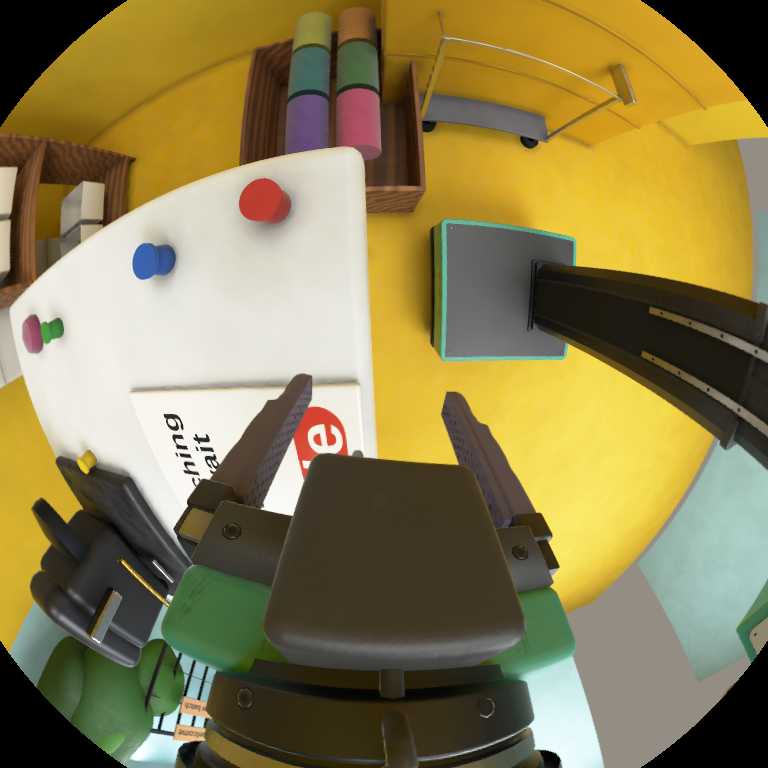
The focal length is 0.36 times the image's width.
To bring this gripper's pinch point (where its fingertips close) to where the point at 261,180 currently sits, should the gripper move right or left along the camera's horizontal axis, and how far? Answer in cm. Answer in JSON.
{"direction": "left", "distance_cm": 8.6}

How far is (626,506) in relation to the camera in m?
1.532

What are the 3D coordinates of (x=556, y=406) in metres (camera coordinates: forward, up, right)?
(1.117, -0.104, 0.799)

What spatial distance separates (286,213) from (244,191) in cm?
4.1

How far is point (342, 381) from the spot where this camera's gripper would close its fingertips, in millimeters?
90

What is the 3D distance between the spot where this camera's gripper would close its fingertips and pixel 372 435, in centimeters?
12.4

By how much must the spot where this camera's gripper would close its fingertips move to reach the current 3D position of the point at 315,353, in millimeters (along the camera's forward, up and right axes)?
(72, 34, -57)

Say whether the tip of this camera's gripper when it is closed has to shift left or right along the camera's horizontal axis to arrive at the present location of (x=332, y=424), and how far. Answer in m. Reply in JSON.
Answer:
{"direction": "left", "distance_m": 0.046}

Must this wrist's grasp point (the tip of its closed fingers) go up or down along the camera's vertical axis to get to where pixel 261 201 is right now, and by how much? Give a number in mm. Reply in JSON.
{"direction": "up", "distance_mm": 139}

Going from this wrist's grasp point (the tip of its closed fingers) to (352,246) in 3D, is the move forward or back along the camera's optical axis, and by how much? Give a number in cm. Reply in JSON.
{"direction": "forward", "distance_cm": 3.7}

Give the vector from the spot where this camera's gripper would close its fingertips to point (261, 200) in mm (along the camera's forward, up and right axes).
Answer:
(-11, 139, -85)

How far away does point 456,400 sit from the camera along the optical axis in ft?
0.510

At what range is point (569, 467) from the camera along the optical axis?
1279 mm

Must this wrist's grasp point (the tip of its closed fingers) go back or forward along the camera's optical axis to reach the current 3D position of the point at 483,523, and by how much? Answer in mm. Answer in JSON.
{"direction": "back", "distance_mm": 132}

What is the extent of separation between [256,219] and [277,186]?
0.094ft

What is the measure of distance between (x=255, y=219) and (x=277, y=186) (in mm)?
29

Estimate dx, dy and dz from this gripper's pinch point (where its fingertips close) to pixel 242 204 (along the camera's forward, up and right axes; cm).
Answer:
(-1.2, 13.9, -10.1)

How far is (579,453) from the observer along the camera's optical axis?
1.242 m

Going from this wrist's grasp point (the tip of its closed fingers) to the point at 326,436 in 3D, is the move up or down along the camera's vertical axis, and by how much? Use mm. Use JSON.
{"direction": "down", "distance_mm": 45}

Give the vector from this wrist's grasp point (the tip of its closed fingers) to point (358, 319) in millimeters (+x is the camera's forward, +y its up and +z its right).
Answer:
(62, 61, -18)
